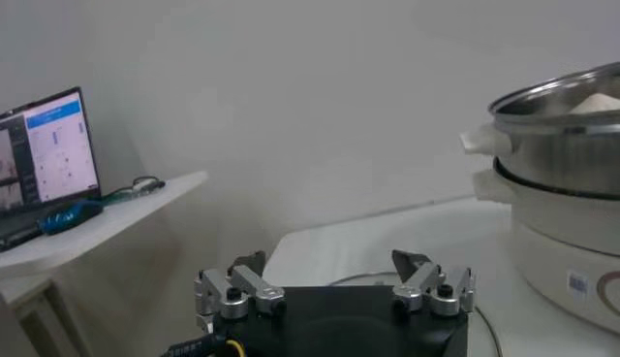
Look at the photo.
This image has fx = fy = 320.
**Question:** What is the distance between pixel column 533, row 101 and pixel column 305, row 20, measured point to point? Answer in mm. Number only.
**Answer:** 438

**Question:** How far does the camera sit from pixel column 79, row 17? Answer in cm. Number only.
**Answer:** 73.6

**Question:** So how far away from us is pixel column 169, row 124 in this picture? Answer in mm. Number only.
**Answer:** 768

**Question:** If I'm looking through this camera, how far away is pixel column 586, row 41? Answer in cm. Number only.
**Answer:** 55.4

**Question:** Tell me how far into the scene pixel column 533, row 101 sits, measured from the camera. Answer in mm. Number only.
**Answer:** 422

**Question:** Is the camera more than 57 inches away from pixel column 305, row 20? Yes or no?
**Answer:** no

